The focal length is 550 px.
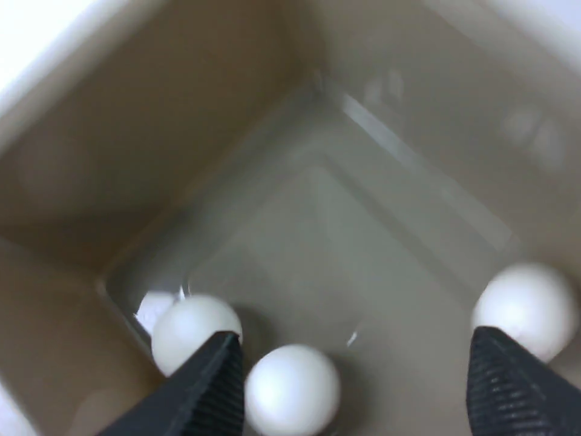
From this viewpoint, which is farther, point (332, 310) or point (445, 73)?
point (332, 310)

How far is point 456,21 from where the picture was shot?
0.667 ft

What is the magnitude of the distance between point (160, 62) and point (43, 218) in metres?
0.088

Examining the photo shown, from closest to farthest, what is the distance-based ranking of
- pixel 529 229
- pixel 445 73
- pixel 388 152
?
pixel 445 73 → pixel 529 229 → pixel 388 152

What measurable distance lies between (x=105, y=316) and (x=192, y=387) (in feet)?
0.716

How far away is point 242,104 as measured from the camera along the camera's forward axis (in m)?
0.294

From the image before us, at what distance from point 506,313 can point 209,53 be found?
0.586 ft

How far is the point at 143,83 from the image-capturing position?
24.8 centimetres

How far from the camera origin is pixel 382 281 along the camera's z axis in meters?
0.280

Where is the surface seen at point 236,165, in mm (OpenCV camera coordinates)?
(-30, -29, 310)

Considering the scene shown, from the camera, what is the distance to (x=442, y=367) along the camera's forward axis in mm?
264

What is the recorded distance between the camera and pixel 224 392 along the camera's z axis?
103mm

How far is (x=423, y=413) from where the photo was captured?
0.260 m

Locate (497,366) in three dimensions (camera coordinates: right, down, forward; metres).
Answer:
(0.037, 0.027, 0.095)

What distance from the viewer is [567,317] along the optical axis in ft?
0.767

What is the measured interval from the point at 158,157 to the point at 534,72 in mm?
177

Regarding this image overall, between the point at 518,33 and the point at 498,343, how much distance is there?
5.49 inches

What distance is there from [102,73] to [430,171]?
157mm

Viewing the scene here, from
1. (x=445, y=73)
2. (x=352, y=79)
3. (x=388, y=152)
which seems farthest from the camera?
(x=388, y=152)

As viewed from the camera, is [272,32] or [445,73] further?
[272,32]

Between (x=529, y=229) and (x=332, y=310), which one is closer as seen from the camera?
(x=529, y=229)

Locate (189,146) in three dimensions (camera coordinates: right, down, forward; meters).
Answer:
(-0.052, -0.037, 0.289)

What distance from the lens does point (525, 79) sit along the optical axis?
19.4 cm
